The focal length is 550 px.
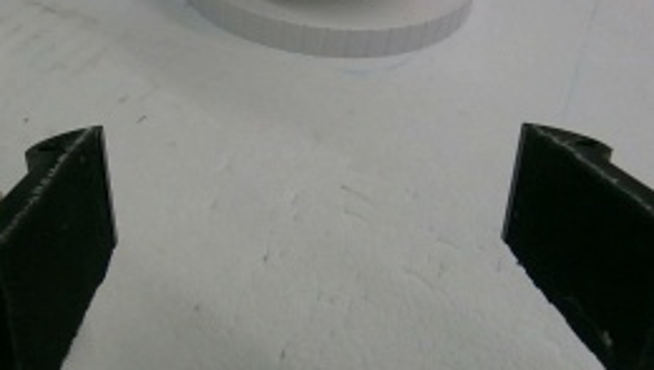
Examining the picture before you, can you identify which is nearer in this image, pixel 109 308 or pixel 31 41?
pixel 109 308

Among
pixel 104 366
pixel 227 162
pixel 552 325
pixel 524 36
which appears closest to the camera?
pixel 104 366

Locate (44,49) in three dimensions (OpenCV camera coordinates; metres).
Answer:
(-0.126, -0.061, 0.231)

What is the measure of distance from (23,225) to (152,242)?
104 millimetres

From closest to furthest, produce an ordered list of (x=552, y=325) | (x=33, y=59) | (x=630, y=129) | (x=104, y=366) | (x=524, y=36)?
(x=104, y=366) < (x=552, y=325) < (x=33, y=59) < (x=630, y=129) < (x=524, y=36)

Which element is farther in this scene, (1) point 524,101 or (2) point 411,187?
(1) point 524,101

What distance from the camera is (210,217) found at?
0.18 metres

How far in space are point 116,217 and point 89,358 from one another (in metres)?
0.05

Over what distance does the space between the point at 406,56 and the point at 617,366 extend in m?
0.20

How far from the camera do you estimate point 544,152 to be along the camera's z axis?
102 millimetres

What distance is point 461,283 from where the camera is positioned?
18.2 centimetres

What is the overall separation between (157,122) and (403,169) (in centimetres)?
9.8

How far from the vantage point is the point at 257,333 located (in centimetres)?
15.8

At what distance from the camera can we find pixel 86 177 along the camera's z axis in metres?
0.10

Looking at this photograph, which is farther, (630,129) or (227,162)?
(630,129)

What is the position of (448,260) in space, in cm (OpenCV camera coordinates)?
(4.0, 2.5, 18.8)

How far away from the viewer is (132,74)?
22.8cm

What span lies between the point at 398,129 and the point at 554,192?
0.433 feet

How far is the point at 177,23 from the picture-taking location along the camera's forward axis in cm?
25.8

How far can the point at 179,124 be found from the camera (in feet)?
0.70

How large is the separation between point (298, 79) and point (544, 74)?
11.9cm

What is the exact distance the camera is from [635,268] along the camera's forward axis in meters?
0.08

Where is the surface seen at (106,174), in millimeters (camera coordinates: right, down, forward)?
(-45, -2, 108)
